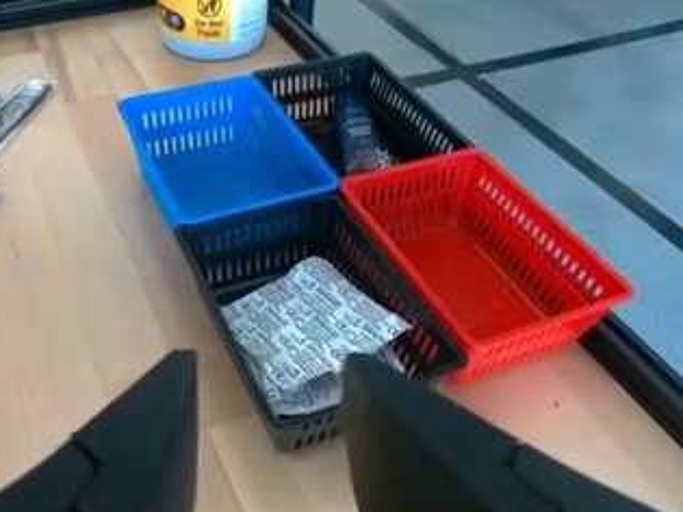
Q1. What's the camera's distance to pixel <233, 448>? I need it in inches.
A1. About 14.9 inches.

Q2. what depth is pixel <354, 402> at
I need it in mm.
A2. Pixel <354, 402> sits about 102 millimeters away.

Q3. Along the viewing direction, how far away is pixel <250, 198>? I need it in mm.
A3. It's about 533 millimeters away.

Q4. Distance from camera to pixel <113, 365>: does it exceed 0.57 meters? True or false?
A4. False

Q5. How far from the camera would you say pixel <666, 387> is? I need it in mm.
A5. It's 437 millimeters away.

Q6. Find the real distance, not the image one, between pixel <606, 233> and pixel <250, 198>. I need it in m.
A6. I'd say 1.557 meters.

